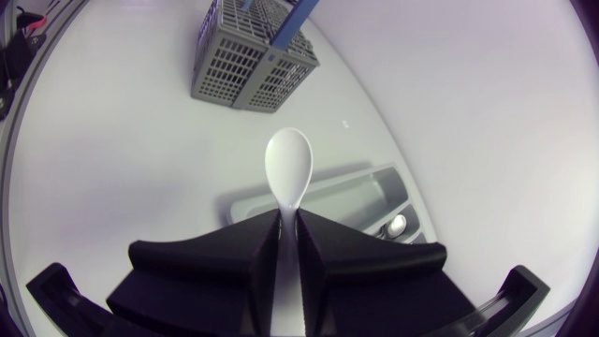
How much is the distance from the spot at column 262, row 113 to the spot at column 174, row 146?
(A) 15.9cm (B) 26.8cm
(A)
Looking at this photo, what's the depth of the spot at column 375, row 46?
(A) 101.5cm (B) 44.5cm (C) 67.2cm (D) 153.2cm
(C)
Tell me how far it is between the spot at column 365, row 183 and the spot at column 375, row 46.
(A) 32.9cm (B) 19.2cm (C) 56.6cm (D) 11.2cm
(C)
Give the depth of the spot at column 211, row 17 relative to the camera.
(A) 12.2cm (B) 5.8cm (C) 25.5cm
(C)
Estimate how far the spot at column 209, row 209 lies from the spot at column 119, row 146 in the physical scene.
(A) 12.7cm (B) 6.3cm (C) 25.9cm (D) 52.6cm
(A)
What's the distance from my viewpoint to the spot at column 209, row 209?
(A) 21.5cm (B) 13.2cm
(A)
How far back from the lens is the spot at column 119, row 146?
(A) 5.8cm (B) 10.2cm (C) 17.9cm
(C)
